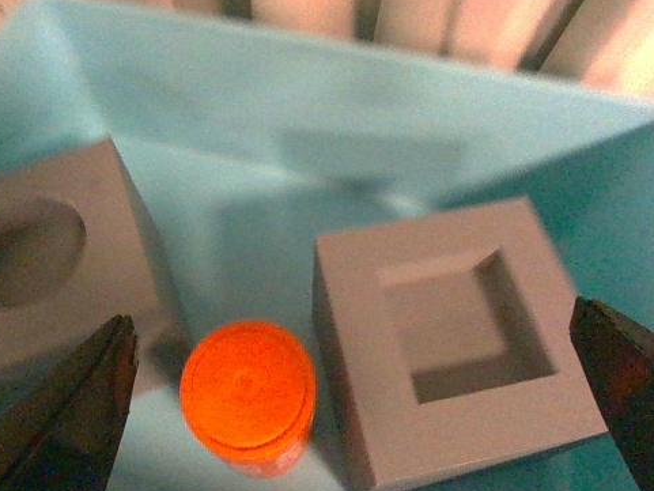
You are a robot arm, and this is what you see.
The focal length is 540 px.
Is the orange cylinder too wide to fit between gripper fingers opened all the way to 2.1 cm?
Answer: Yes.
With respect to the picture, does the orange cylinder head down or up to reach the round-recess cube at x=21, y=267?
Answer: up
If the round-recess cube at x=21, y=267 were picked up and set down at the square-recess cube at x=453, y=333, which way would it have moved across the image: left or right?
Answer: right
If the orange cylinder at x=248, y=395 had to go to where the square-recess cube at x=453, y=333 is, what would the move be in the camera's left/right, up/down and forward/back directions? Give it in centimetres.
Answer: 7.3 to the right / 1.6 up / 1.8 forward
